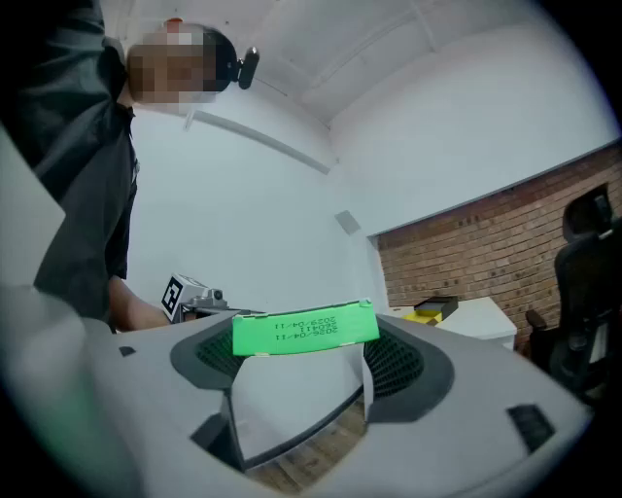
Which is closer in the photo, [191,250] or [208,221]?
[191,250]

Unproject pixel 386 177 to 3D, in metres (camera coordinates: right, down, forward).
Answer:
(0.678, -0.596, 1.146)

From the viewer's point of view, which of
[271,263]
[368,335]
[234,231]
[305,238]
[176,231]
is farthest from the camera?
[305,238]

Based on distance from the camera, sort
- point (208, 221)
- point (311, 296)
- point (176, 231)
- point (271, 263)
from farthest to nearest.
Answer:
1. point (311, 296)
2. point (271, 263)
3. point (208, 221)
4. point (176, 231)

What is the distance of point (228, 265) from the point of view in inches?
25.37

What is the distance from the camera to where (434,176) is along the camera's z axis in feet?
2.747

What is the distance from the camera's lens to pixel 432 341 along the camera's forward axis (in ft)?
0.119

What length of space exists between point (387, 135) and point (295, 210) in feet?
3.829

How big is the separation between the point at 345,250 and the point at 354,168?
2.875 ft

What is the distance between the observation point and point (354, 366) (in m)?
0.876

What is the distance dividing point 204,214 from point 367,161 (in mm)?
1447

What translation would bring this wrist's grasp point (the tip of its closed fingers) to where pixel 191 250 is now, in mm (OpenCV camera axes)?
(-513, -29, 443)

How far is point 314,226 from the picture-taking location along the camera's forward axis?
3.627 feet

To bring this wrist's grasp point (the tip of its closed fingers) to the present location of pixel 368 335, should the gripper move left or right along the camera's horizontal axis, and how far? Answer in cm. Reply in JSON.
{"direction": "right", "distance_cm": 3.4}

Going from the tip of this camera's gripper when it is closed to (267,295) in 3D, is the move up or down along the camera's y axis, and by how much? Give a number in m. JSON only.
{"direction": "down", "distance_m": 0.207}

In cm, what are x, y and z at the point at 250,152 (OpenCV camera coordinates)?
(-42.4, -66.5, 91.1)

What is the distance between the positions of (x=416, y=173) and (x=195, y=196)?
1491 mm

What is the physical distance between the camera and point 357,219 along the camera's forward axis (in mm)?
1293

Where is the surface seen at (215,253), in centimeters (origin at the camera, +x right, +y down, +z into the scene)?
(-43.9, 3.9, 61.6)

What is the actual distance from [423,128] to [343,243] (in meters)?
1.247

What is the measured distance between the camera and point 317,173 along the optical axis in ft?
4.447

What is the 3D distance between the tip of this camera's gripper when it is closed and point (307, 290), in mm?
821

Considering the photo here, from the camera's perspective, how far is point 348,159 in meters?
1.472

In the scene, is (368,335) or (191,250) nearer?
(368,335)

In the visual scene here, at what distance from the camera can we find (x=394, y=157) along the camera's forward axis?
3.558 feet

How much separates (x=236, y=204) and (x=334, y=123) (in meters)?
1.864

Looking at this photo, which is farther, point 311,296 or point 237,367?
point 311,296
